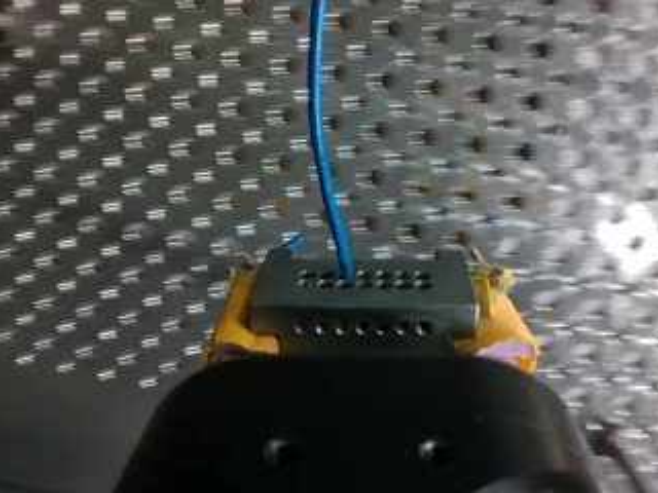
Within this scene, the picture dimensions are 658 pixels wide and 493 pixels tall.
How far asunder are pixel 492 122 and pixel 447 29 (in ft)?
0.14

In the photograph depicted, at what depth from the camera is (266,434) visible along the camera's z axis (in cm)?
7.7

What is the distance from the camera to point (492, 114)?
254mm

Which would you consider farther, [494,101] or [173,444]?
[494,101]

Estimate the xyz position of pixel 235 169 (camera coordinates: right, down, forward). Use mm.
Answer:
(-40, -33, 272)

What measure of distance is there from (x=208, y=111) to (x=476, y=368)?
210 millimetres

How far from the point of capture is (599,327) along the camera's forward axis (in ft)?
0.88

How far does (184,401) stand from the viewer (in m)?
0.08

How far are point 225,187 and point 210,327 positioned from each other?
0.06 m

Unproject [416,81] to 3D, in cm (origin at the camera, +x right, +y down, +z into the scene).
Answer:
(3.7, -7.0, 26.1)

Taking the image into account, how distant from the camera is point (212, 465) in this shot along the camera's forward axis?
73mm

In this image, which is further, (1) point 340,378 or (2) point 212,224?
(2) point 212,224

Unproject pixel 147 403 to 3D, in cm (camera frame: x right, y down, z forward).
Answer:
(-8.5, 7.4, 29.5)

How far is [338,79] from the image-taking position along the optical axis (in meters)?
0.27

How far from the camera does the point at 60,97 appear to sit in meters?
0.28

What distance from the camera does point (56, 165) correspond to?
0.28m

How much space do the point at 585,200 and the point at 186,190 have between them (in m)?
0.17

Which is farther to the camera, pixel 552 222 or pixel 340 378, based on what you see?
pixel 552 222

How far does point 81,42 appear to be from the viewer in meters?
0.27

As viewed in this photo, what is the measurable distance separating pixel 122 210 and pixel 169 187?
2.4 centimetres

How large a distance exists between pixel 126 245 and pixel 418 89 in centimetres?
14.6
